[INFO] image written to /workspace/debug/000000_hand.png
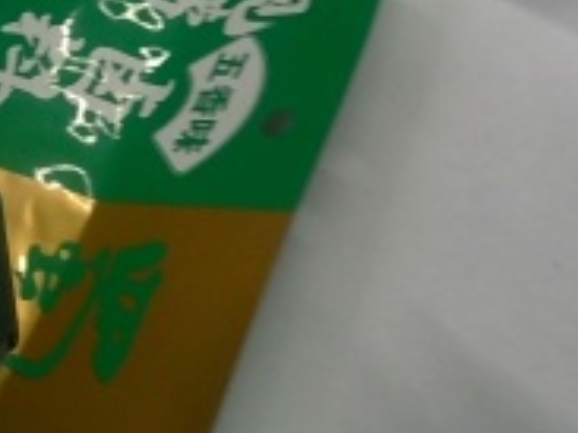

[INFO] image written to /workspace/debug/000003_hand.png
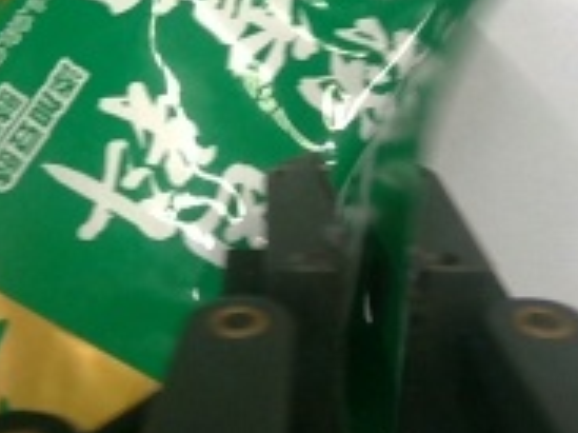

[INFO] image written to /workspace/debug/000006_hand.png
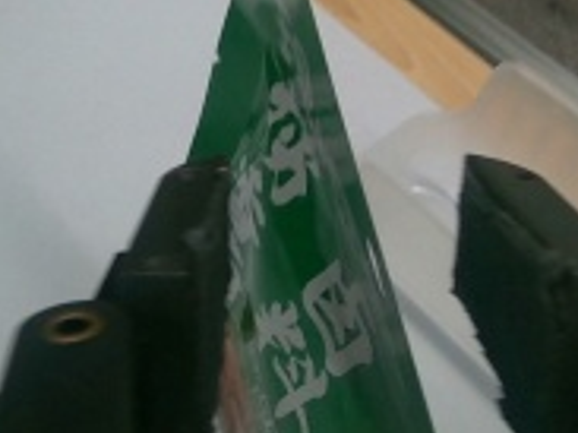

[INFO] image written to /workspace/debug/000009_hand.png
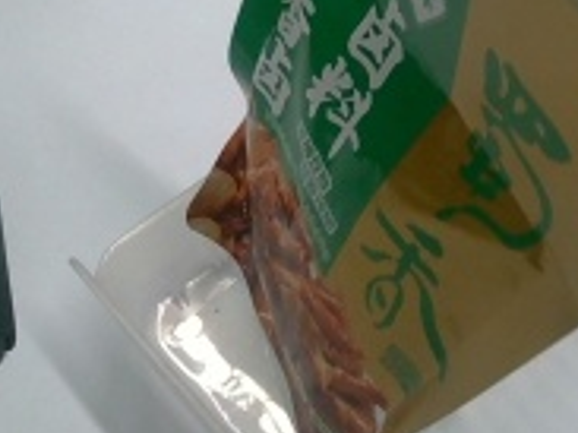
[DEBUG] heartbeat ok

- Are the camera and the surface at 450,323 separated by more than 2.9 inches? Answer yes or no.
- Yes.
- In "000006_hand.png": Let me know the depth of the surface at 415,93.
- 15.2 inches.
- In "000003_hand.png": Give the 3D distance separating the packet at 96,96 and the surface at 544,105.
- 3.5 inches.
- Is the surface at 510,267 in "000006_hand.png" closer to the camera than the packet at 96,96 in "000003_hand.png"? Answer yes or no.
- Yes.
